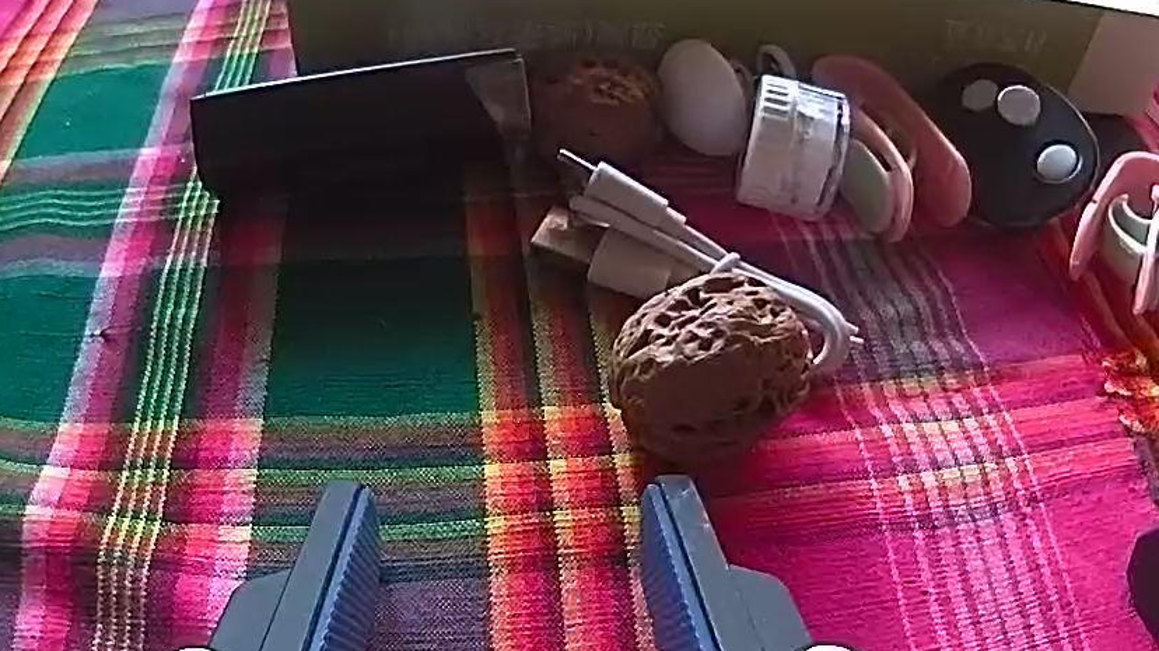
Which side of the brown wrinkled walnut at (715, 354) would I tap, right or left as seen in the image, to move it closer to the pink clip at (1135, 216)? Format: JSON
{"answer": "left"}

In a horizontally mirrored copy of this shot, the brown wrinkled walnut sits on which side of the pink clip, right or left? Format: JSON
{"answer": "right"}

